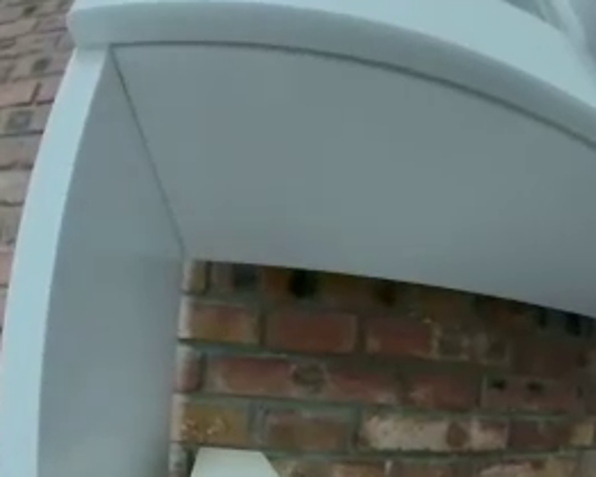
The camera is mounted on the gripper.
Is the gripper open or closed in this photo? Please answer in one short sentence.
The state of the gripper cannot be determined, as no part of it is clearly visible.
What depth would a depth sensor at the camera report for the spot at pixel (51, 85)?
It's about 18.9in away.
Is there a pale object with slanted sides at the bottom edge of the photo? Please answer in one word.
Yes
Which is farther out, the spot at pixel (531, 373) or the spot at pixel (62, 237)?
the spot at pixel (531, 373)
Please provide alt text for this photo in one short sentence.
A view from below of a piece of white furniture in front of a brick wall.
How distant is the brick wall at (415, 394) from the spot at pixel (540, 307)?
roughly 10.1in
